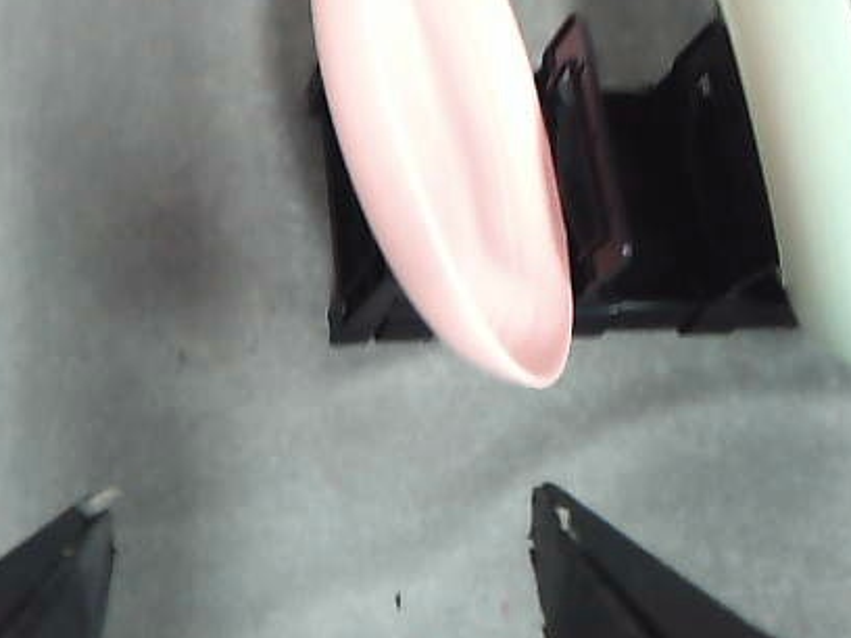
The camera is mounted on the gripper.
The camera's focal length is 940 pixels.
Question: How far am I from the pink plate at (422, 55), measured at the fingertips, in cm? Just the number.
Answer: 26.0

